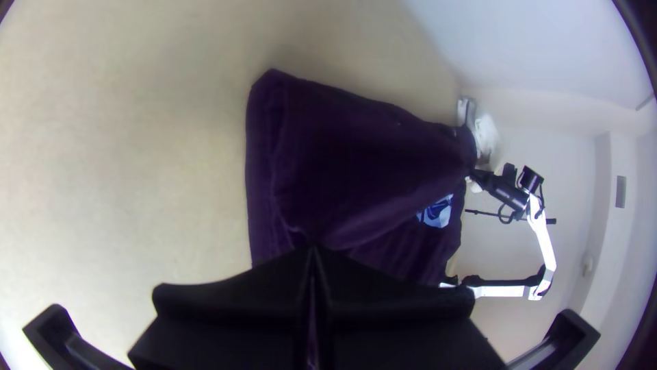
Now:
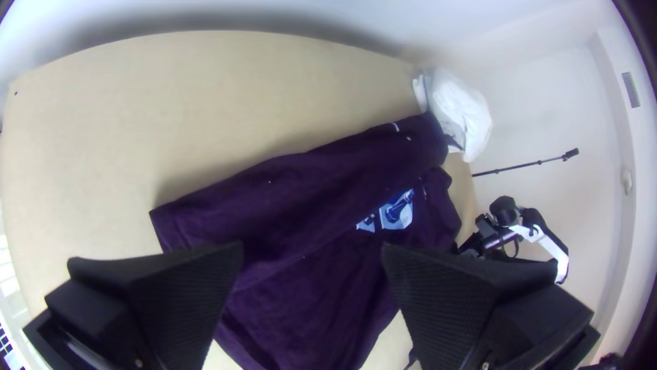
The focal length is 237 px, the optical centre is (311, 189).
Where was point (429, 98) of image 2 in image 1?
[469, 120]
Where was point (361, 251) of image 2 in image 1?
[410, 237]
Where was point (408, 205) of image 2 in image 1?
[449, 207]
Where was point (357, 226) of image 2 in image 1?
[415, 210]
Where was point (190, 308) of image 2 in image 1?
on the gripper
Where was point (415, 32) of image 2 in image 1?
[464, 61]
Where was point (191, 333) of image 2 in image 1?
on the gripper
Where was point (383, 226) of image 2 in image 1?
[424, 219]
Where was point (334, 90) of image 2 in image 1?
[423, 73]
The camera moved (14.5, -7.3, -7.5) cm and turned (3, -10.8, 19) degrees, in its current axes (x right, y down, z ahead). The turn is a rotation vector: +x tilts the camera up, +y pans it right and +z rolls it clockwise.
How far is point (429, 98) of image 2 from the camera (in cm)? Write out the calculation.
In image 1: (469, 120)
Lens distortion: too large to triangulate
Depth by eye ≈ 55.5 cm
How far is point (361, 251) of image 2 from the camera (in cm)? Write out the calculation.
In image 1: (410, 237)
Lens distortion: too large to triangulate
Depth by eye ≈ 36.8 cm
